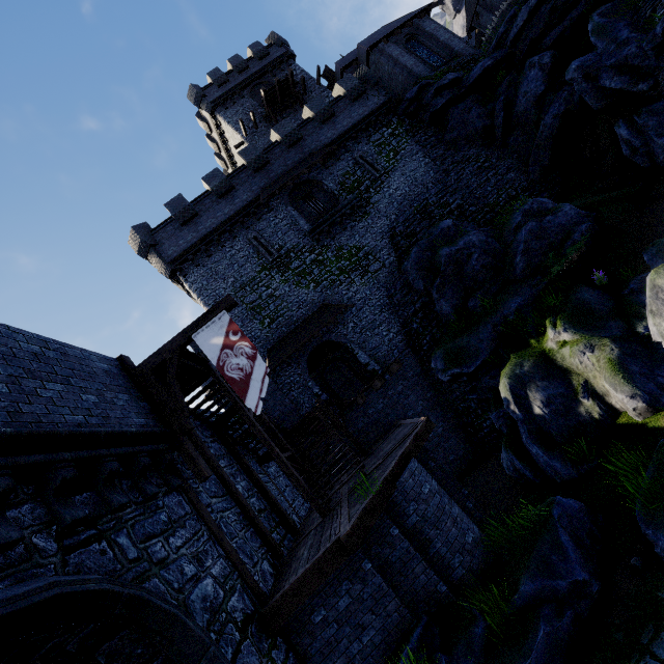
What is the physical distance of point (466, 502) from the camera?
971 cm

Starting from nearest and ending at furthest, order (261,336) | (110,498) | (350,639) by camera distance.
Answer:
(110,498) < (350,639) < (261,336)

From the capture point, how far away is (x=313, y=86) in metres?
32.5

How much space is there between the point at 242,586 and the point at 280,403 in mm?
11414

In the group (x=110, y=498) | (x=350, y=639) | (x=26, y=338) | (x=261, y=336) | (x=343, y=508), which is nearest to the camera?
(x=110, y=498)

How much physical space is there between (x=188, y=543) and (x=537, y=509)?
768cm

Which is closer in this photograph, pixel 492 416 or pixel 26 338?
pixel 26 338

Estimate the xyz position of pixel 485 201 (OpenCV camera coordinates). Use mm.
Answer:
(9615, -8181, 20859)

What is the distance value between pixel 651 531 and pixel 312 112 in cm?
2653

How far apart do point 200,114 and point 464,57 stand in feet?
83.4

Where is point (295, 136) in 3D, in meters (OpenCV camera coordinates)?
(-2.53, -13.45, 22.83)

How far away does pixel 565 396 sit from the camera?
1038cm

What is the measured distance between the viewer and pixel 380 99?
942 inches

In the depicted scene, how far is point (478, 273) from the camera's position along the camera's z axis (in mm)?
15852

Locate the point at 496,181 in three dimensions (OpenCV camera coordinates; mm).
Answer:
(10533, -9669, 21266)

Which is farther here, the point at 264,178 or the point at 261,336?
the point at 264,178

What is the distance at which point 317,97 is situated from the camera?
23531mm

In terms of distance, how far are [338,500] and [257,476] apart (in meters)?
3.19

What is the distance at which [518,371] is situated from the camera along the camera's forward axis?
11.5 meters

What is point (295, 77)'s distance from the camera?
32.9m

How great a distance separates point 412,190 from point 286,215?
852cm

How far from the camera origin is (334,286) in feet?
66.8
